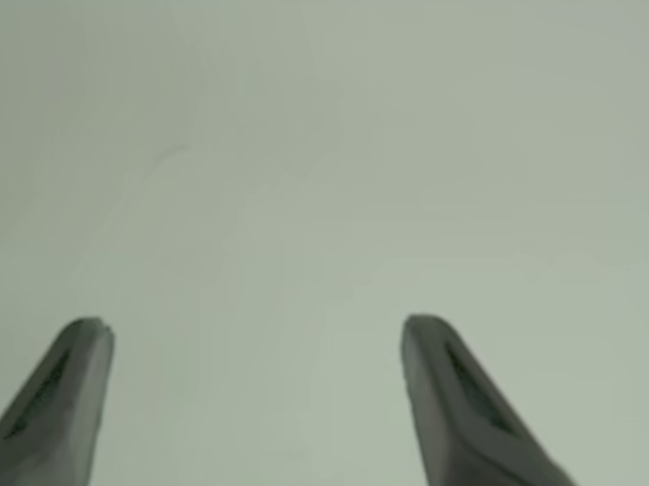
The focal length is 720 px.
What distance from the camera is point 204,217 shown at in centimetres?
64.1

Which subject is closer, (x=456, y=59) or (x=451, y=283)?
(x=456, y=59)

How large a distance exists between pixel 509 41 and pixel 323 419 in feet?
1.30

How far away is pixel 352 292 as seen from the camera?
2.216 feet

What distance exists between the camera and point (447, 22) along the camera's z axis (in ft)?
1.90

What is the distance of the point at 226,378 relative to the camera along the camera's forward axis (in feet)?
2.34

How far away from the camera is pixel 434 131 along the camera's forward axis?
0.61 meters

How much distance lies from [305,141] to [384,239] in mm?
116

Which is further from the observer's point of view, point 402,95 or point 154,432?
point 154,432

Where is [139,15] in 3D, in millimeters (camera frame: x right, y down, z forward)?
(-149, -183, 569)

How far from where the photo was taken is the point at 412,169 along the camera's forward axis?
0.63 m

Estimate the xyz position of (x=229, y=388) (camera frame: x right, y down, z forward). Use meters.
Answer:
(-0.098, 0.149, 0.718)

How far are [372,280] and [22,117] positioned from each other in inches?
13.57

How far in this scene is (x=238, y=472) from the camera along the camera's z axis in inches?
30.01

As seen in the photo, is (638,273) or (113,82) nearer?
(113,82)

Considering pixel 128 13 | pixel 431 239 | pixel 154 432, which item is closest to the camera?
pixel 128 13

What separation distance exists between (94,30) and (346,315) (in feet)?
1.11

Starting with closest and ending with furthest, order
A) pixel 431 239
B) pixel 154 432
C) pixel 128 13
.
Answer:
pixel 128 13 → pixel 431 239 → pixel 154 432

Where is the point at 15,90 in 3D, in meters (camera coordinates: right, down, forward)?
(-0.264, -0.132, 0.589)

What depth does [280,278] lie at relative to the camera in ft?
2.19

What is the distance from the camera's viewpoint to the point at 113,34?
57.4 centimetres

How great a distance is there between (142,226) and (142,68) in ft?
0.47

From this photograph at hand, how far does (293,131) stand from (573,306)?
1.002 ft
